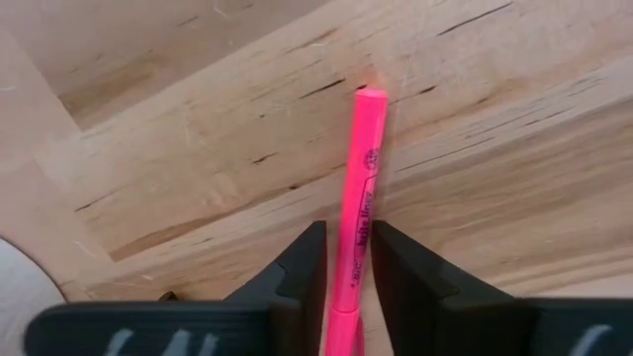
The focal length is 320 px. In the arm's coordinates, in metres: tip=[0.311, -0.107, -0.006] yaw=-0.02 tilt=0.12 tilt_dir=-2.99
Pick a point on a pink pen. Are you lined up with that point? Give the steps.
Pink pen: pixel (370, 108)
Going straight down, the gripper lands at: (353, 233)
Offset right in the picture ≈ 0.003 m
Offset up in the picture ≈ 0.043 m
Picture right, in the arm's axes = (cos(yaw), sin(yaw)) = (cos(-0.02), sin(-0.02)) = (1.000, -0.020)
Picture up, in the arm's axes = (-sin(yaw), cos(yaw)) = (0.020, 1.000)
Move = offset right × picture right + offset up × picture up = 0.003 × (1.000, -0.020) + 0.043 × (0.020, 1.000) = (0.004, 0.043) m
Target = tip + move = (0.311, -0.107) + (0.004, 0.043) = (0.315, -0.064) m
Distance to move = √(0.004² + 0.043²) = 0.043 m
Lined up (within 0.02 m)? 0.043 ≥ 0.02, so no
